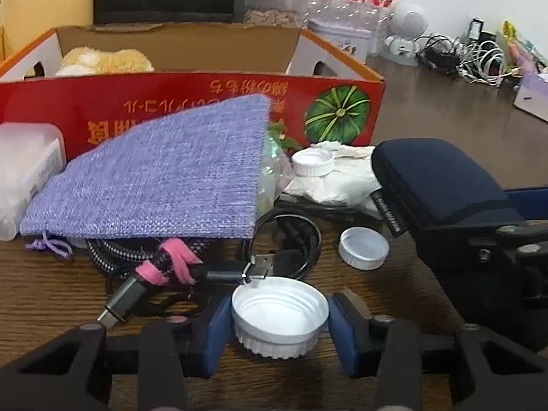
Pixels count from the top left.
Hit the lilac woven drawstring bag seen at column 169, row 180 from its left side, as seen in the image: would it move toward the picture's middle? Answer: Yes.
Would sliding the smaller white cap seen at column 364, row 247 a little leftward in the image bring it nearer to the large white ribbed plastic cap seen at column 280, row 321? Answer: Yes.
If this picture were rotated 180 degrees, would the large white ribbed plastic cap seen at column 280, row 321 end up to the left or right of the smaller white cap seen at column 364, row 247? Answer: Right.
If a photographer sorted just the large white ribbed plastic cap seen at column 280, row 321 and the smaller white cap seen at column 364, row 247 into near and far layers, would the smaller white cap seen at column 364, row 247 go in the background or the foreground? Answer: The background.
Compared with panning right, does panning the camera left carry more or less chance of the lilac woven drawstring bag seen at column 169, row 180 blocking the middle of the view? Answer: More.
